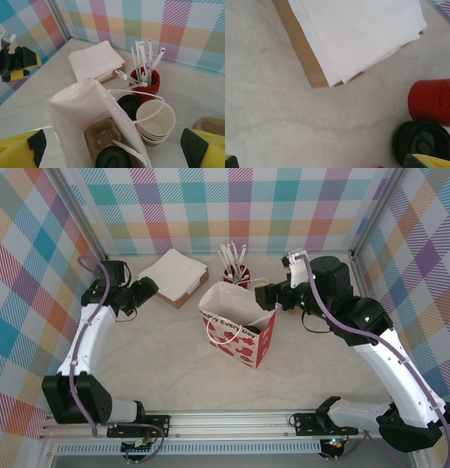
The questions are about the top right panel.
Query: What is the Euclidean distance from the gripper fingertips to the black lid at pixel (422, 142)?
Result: About 33.6 cm.
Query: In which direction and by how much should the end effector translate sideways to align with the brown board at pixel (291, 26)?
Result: 3.6 cm to the left.
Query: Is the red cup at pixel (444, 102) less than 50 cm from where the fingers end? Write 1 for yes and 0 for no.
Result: 1
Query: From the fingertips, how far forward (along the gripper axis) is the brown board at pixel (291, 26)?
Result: About 21.2 cm.
